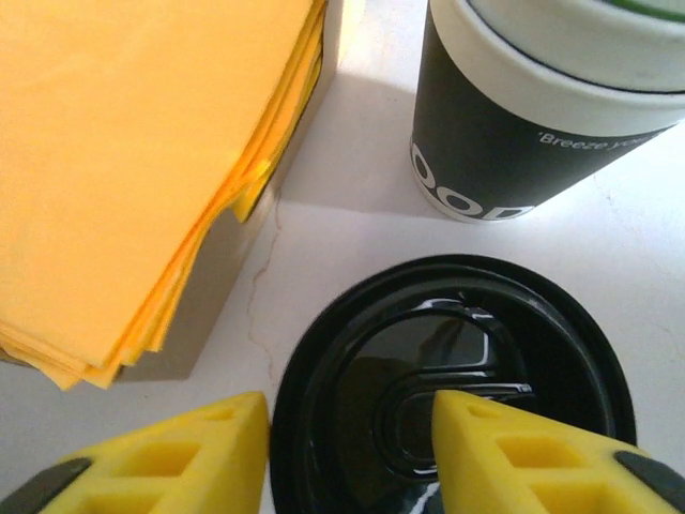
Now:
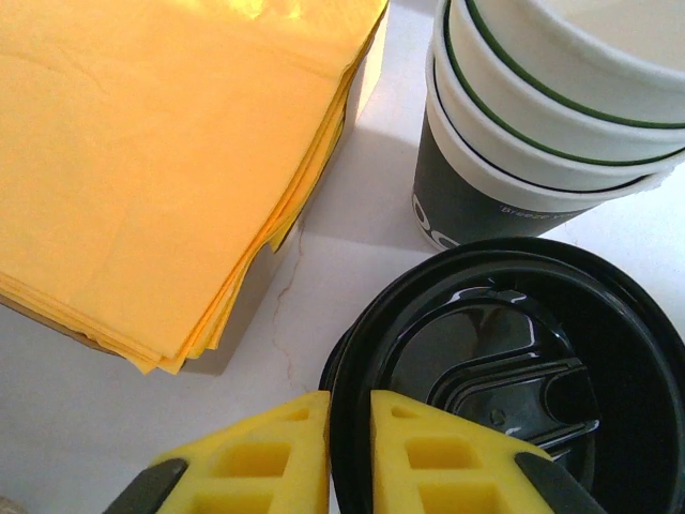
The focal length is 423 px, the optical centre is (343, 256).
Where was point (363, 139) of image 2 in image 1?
[348, 87]
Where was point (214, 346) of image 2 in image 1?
[157, 347]
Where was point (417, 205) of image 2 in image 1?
[418, 156]
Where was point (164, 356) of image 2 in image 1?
[89, 363]
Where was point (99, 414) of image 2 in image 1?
[36, 437]
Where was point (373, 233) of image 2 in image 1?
[365, 198]
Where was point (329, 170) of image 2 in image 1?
[308, 125]
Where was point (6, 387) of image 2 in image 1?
out of view
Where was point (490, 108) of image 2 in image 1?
out of view
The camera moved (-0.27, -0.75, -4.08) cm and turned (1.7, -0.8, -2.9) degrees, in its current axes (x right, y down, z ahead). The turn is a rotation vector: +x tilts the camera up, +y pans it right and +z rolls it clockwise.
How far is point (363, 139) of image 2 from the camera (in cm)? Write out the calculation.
In image 1: (348, 87)
Lens distortion: small
With the camera's turn undone = (348, 87) rotated by (-1.7, 0.8, 2.9) degrees = (362, 102)
Parallax in y = 102 - 139 = -37 px
Pixels from centre = 102 - 256 = -154 px
Depth = (focal length * move down - pixels from centre * move ahead) / parallax = (423 * (-0.75) - (-154) * (-4.08)) / (-37) = (-317.25 - 628.32) / (-37) = -945.57 / (-37) = 25.6 cm
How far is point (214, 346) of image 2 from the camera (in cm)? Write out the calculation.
In image 1: (157, 347)
Lens distortion: small
With the camera's turn undone = (157, 347) rotated by (-1.7, 0.8, 2.9) degrees = (158, 350)
Parallax in x = 158 - 214 = -56 px
Pixels from centre = 158 - 343 = -185 px
Depth = (focal length * move right - pixels from centre * move ahead) / parallax = (423 * (-0.27) - (-185) * (-4.08)) / (-56) = (-114.21 - 754.8) / (-56) = -869.01 / (-56) = 15.5 cm
